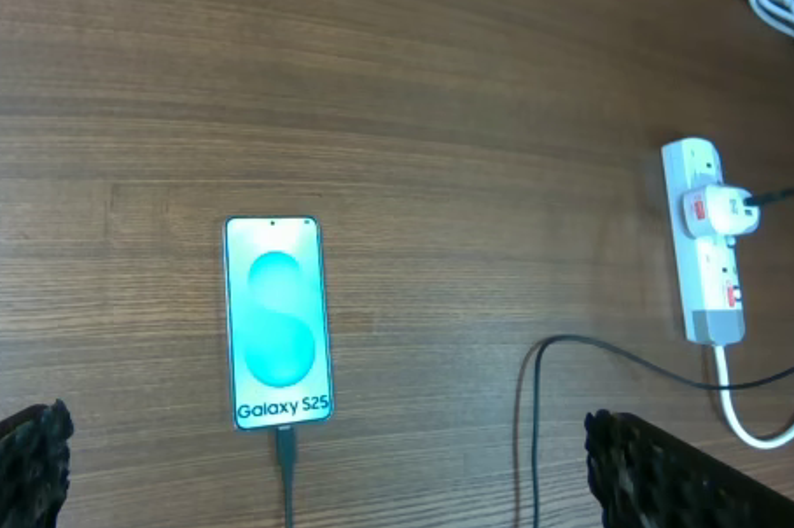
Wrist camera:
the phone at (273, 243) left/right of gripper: Left.
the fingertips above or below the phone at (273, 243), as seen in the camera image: Below.
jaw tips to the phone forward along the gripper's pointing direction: 0.291 metres.
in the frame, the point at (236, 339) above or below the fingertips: Above.
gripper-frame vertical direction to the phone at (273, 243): Down.
